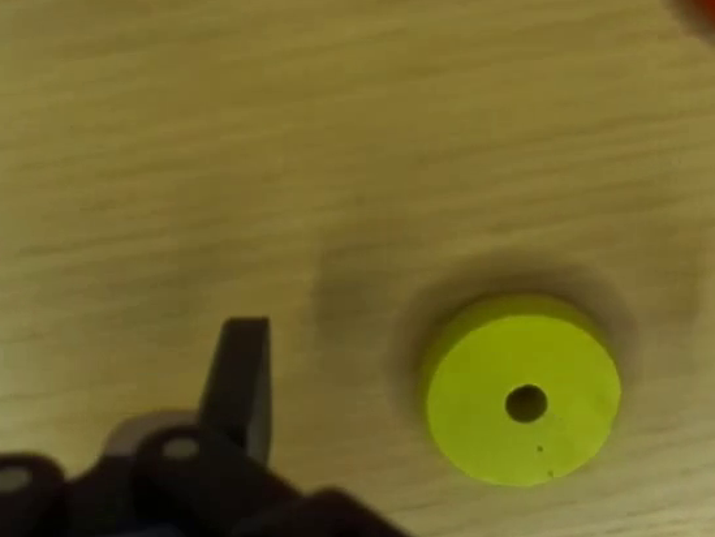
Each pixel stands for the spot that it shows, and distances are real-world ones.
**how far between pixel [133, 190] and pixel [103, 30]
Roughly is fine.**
approx 3 cm

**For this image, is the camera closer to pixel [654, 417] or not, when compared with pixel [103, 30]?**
no

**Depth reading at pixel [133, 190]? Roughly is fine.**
It's 17 cm away.

